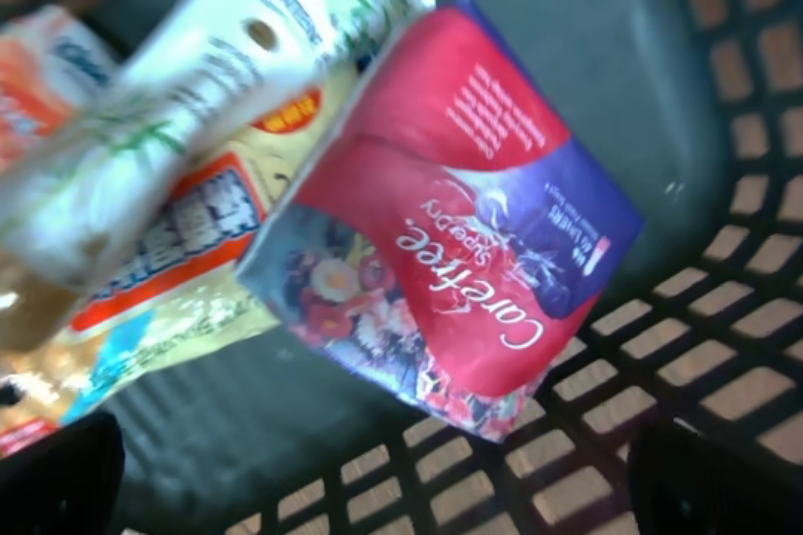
[request] What is the Pantene tube at x=9, y=265's position relative to the fingertips, in the tool frame? [centimeters]
[reply] 10.3 cm left, 1.2 cm up and 5.5 cm forward in the gripper frame.
